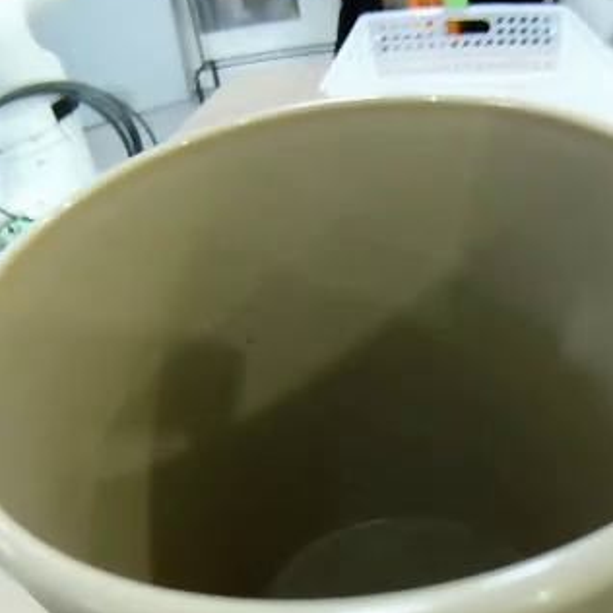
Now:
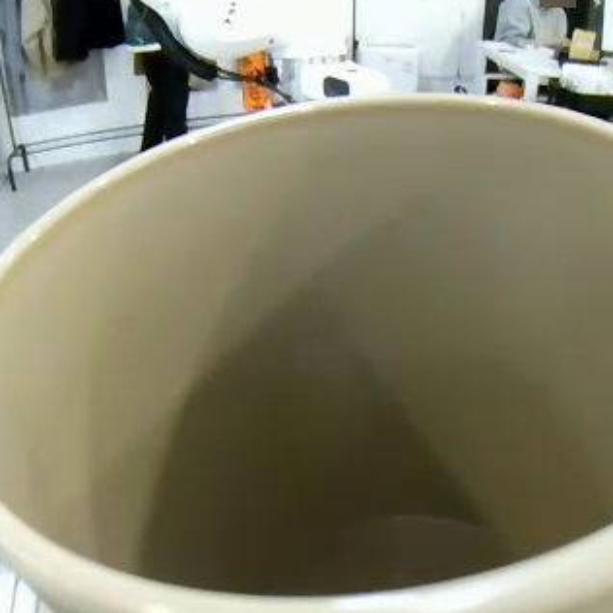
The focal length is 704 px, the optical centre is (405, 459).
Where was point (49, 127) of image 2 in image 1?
[239, 43]
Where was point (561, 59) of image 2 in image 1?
out of view
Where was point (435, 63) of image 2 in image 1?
out of view
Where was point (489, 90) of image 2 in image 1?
out of view
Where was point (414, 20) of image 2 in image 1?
out of view
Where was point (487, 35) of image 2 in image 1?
out of view
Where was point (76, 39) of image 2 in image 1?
out of view
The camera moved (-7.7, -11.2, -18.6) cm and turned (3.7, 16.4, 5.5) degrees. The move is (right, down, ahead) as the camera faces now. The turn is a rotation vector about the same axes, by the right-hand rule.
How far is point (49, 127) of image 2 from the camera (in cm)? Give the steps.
Match in image 1: (239, 43)
Lens distortion: too large to triangulate
Depth ~ 329.9 cm
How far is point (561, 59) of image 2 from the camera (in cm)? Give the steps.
Match in image 1: out of view, so can't triangulate
Depth ~ 278.6 cm
